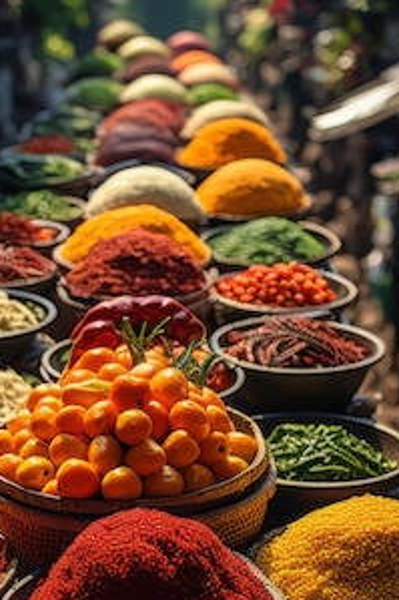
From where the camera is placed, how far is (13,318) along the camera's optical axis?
17.3 feet

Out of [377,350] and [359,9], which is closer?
[377,350]

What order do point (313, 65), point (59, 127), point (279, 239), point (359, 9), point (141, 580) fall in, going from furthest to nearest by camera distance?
point (313, 65), point (359, 9), point (59, 127), point (279, 239), point (141, 580)

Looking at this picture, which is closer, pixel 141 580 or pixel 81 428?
pixel 141 580

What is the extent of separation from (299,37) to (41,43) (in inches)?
297

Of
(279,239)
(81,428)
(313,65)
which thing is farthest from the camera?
(313,65)

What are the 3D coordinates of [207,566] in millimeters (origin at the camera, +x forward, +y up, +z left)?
(2997, -655, -21)

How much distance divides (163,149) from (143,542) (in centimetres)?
676

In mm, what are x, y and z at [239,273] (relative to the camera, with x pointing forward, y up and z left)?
(5855, 120, -188)

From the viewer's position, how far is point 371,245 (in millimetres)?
16855

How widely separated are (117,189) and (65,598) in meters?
4.27

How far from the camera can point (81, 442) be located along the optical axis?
3467mm

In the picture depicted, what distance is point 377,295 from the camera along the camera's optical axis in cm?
1340

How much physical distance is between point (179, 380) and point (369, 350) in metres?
1.56

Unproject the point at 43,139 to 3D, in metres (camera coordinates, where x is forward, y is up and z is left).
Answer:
(10.44, 1.33, 1.31)

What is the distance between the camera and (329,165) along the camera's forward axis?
20.0 metres

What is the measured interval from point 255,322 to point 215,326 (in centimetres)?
49

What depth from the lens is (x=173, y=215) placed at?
268 inches

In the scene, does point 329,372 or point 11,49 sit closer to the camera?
point 329,372

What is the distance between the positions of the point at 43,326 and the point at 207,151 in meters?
4.07

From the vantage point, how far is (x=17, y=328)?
5.22 metres

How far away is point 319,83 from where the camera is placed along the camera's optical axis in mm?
20806

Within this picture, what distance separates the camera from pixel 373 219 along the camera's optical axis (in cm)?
1700
